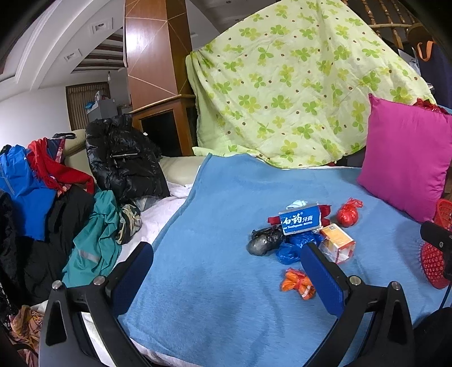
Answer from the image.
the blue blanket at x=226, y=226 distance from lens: 497 millimeters.
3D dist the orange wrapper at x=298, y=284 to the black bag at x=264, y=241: 125 millimeters.
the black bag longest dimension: 92 millimeters.
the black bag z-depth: 369 millimeters.
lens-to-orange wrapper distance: 276 millimeters.
